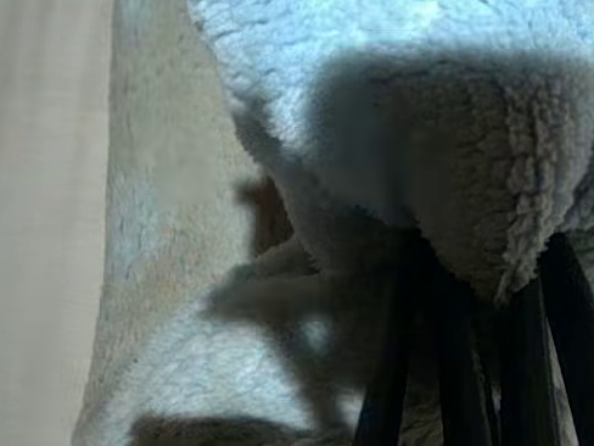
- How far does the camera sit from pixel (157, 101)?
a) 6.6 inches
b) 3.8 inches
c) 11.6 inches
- a
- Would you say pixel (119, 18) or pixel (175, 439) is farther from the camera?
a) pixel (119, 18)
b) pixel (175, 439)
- a
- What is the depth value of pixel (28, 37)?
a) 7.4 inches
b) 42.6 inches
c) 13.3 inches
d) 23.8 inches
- a
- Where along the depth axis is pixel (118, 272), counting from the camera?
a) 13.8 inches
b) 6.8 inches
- b
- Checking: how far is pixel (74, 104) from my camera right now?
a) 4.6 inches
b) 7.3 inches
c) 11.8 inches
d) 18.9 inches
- b
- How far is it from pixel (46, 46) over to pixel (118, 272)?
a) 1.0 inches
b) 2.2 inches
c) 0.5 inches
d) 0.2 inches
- b
